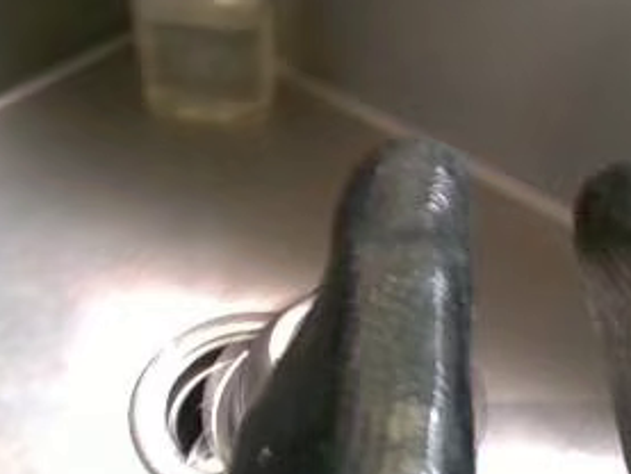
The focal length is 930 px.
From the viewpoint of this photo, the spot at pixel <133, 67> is 23 in away.
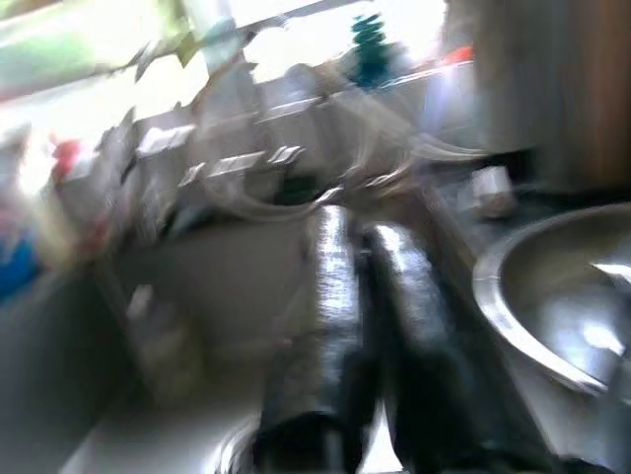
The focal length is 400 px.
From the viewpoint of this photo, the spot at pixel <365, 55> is 17 in away.
